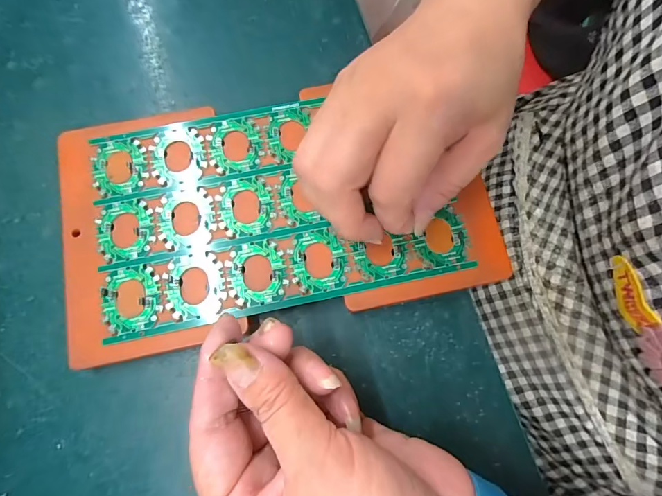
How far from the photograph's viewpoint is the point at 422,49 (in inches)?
6.21

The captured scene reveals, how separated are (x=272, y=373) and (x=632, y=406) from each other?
20.9 cm

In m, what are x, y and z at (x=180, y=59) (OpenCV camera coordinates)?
(-0.101, -0.127, 0.267)

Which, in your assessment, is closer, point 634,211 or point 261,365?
point 261,365

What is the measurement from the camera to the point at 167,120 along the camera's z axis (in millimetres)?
237

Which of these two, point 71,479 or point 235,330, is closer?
point 235,330

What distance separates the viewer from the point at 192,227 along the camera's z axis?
222 millimetres

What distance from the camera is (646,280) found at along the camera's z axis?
17.7 centimetres

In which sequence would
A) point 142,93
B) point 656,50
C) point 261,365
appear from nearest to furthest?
point 261,365 < point 656,50 < point 142,93

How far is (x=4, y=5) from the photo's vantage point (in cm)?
27.4

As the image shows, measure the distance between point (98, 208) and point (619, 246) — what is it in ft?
0.887

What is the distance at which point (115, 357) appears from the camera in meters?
0.204

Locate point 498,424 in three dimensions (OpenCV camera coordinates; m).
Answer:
(0.088, 0.093, 0.209)

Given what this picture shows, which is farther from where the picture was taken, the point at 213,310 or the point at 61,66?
the point at 61,66

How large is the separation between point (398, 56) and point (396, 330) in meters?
0.139

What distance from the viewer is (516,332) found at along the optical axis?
25.8 centimetres

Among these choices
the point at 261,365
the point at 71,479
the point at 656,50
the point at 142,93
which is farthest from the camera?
the point at 142,93

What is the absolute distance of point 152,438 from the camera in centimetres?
20.6

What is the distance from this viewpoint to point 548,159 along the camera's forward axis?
26.6cm

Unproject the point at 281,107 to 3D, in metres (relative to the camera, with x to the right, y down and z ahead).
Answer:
(-0.030, -0.085, 0.239)

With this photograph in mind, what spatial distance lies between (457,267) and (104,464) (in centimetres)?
21.2

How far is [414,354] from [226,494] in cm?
12.0

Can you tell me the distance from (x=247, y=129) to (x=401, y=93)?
111 mm
